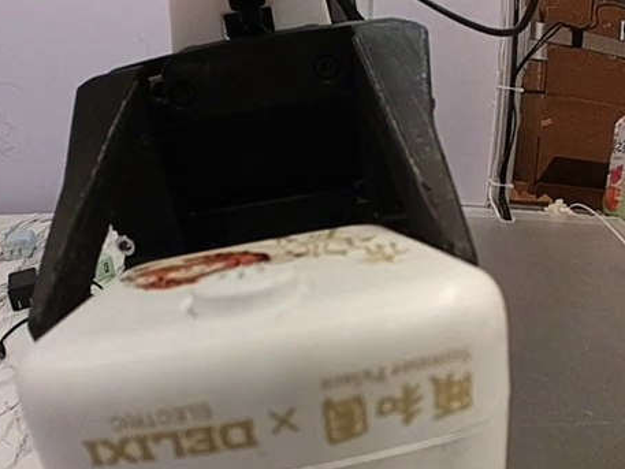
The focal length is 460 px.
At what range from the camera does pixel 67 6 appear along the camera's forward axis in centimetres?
65.2

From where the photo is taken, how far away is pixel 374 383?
40mm

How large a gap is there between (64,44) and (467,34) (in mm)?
659

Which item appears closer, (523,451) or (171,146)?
(171,146)

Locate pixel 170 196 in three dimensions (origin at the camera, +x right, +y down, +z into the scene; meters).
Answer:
(-0.039, -0.011, 0.123)

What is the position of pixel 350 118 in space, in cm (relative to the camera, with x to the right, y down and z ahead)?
(1.0, -3.1, 12.3)

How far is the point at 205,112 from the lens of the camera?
4.64 inches

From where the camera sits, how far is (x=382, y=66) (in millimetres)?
97

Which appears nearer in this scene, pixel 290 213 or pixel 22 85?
pixel 290 213

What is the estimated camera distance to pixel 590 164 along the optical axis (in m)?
1.813

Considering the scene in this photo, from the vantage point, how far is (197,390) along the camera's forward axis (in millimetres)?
39

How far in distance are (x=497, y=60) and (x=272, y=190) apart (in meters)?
0.655

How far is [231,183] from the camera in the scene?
13.0 cm

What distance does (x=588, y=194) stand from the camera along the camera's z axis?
6.007 feet

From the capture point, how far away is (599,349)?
1.150 feet

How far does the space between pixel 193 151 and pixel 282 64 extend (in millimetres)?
34

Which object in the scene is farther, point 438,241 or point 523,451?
point 523,451

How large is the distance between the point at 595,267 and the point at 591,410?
0.291 m

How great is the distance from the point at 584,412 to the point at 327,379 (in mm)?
331

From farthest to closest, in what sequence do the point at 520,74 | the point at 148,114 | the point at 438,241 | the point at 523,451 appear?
the point at 520,74 → the point at 523,451 → the point at 148,114 → the point at 438,241

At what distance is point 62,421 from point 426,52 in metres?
0.100

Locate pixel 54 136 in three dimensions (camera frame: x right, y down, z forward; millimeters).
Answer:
(-461, -184, 731)

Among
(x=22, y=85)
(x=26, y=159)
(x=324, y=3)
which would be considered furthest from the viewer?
(x=26, y=159)
